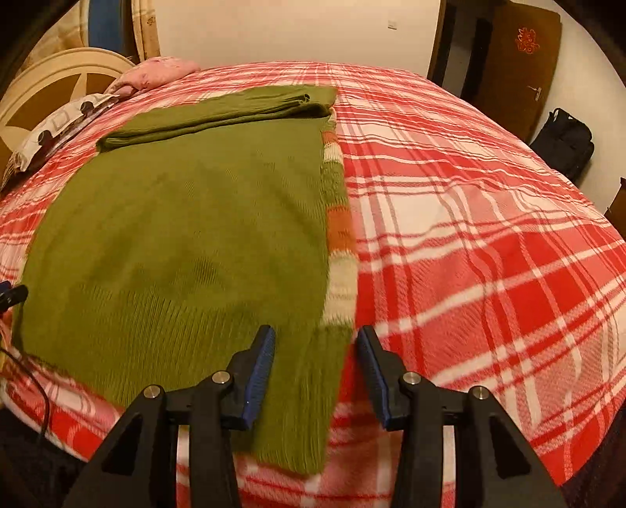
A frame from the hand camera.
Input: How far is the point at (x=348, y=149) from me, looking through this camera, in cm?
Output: ~22.0 cm
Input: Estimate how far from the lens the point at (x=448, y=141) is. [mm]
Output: ~276 mm
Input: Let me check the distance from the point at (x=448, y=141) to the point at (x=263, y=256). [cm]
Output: ~31.9 cm
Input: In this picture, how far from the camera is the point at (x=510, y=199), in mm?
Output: ~167 mm
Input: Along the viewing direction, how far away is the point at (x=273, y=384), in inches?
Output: ~3.9 in
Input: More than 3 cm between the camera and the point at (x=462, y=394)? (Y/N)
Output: Y
